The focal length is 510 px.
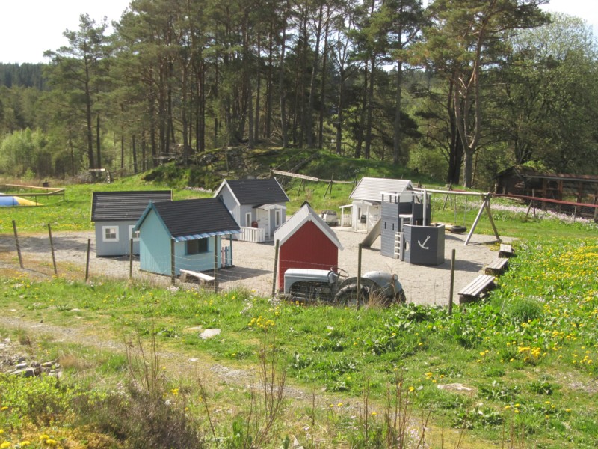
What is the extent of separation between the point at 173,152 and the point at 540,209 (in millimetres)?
37160

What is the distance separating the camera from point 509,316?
1015 cm

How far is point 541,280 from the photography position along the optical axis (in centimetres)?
1467

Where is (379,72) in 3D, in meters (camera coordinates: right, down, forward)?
(7.68, -14.54, 48.78)

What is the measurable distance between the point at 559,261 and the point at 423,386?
12228mm

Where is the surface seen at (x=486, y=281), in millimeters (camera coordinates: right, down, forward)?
(5282, 1607, 14336)

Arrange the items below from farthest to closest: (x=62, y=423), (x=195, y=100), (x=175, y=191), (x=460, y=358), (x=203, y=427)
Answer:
(x=195, y=100) → (x=175, y=191) → (x=460, y=358) → (x=203, y=427) → (x=62, y=423)

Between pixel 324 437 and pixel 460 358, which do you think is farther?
pixel 460 358

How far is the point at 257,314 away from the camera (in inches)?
440

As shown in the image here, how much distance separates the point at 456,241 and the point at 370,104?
24.4 metres

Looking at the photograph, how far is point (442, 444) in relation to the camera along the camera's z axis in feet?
18.8

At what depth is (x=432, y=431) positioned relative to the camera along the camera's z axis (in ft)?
20.2

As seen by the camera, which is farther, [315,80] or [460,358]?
[315,80]

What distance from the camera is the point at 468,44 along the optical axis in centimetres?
3706

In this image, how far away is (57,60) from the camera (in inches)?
2152

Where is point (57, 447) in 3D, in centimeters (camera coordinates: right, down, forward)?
(-212, 195, 448)

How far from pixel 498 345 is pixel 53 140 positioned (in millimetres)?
63781

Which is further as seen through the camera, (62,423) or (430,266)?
(430,266)

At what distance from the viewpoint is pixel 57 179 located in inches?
2403

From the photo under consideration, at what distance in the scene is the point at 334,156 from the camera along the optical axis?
153ft

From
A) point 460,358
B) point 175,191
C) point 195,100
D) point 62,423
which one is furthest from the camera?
point 195,100

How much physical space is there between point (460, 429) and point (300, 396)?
220 cm

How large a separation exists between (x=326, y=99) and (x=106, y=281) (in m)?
40.5
